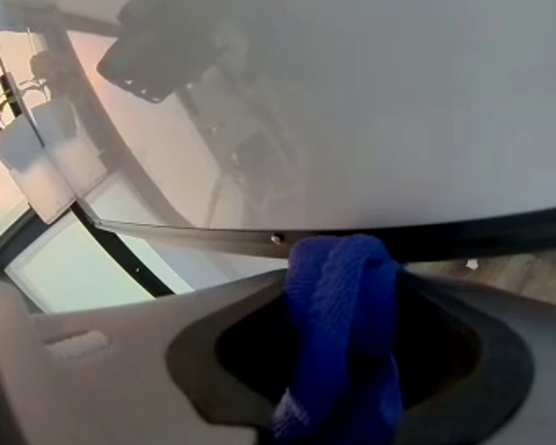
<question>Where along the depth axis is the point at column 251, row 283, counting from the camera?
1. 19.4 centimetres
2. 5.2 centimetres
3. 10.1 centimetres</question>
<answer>3</answer>
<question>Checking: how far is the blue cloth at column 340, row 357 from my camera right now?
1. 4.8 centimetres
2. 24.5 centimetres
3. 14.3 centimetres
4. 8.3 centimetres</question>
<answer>4</answer>
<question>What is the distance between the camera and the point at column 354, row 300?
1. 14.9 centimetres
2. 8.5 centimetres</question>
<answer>2</answer>
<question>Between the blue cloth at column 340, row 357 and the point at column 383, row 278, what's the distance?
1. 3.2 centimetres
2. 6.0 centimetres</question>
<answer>1</answer>
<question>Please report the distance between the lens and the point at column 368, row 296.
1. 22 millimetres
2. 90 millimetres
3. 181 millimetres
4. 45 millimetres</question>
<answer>2</answer>
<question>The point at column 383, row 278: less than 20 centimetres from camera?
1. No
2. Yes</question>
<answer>2</answer>
